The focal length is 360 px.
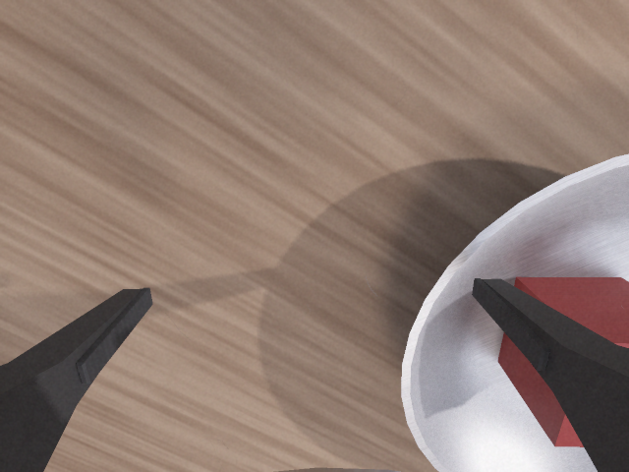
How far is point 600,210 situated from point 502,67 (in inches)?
2.33

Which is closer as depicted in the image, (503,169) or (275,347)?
(503,169)

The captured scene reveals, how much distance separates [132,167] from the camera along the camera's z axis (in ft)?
0.420

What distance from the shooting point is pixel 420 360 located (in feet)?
0.423

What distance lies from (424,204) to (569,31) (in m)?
0.067

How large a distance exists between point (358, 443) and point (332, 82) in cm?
16.1

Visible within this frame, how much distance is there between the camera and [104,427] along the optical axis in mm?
173

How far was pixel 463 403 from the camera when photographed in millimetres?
150

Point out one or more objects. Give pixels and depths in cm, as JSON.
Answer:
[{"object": "bowl", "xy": [466, 341], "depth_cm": 14.6}]

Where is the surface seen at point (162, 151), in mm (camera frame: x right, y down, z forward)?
(-53, -29, 126)

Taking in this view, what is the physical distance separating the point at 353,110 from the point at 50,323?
0.494 ft

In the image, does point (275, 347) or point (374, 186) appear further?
point (275, 347)

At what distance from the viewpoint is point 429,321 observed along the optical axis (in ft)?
0.407

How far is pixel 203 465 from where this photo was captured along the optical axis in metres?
0.181

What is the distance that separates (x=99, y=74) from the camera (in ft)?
0.385

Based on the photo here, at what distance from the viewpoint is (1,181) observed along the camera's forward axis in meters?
0.131

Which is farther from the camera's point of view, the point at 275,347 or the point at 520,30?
the point at 275,347

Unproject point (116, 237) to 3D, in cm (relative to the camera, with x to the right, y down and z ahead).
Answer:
(-7.6, 0.1, 13.8)
